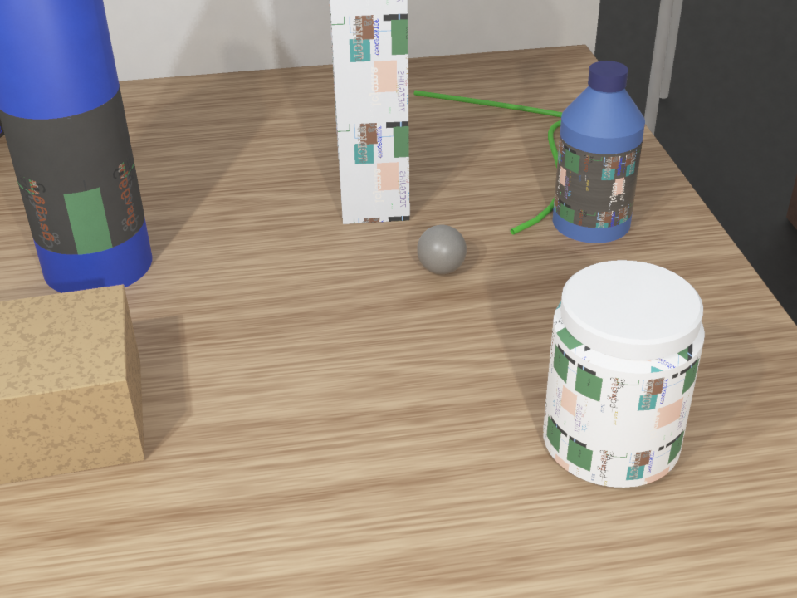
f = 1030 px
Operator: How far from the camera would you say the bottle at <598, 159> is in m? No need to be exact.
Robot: 0.82 m.
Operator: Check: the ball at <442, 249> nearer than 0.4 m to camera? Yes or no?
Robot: No.
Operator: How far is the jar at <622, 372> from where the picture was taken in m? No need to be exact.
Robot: 0.58 m.
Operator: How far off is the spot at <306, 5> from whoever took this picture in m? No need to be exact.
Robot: 1.12 m.
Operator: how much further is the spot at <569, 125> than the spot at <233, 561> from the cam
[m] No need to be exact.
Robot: 0.22 m.
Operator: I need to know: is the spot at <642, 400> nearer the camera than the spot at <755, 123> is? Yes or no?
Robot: Yes.
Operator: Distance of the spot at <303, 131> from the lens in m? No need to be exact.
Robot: 1.03 m.
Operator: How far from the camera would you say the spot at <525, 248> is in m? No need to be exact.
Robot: 0.86 m.
